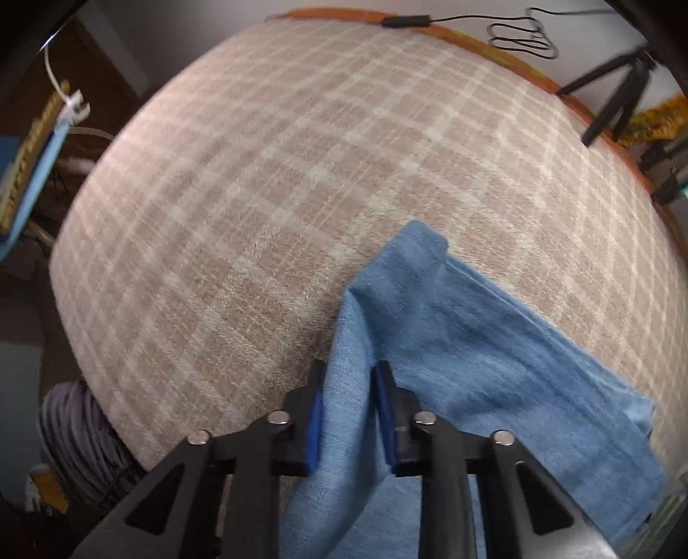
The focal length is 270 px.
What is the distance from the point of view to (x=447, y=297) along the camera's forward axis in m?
0.137

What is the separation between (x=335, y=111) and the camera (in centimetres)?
17.9

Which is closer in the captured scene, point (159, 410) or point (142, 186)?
point (159, 410)

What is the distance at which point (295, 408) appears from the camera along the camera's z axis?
8.1 centimetres

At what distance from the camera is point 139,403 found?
0.149 metres

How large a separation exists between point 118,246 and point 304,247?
189 millimetres

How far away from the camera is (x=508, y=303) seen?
0.131 metres

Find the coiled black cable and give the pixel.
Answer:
[520, 36]

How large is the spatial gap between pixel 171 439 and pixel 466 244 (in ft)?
0.797

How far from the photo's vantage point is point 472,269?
5.52 inches

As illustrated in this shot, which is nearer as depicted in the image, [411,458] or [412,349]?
[411,458]

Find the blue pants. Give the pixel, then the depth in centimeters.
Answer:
(473, 344), 13.0 centimeters

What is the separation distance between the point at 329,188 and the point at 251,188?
57 mm

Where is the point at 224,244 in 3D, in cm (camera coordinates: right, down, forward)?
(-8.1, -3.4, 16.4)

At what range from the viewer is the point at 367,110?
0.177 m

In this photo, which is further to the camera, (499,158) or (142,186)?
(142,186)

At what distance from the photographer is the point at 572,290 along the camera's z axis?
0.138m

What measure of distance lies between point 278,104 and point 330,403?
0.237 m

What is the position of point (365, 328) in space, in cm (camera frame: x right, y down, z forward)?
(1.0, 1.6, 12.2)

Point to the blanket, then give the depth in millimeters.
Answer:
[280, 193], 166 millimeters
